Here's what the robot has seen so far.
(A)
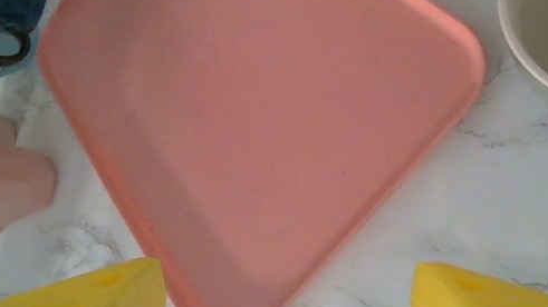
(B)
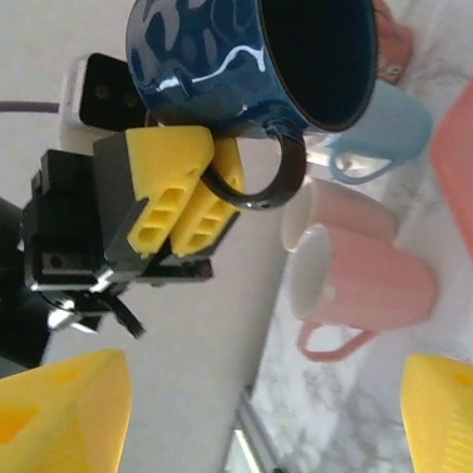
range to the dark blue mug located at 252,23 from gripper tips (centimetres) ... 12
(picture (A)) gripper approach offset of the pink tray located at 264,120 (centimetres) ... 21
